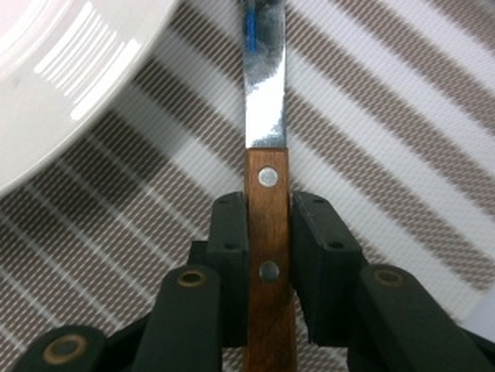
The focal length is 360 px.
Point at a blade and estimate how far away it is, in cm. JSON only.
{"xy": [261, 123], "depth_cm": 10.2}
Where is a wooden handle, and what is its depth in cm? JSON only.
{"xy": [271, 351], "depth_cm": 8.7}
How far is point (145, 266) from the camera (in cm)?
12.0
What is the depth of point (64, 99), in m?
0.10
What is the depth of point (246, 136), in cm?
10.1
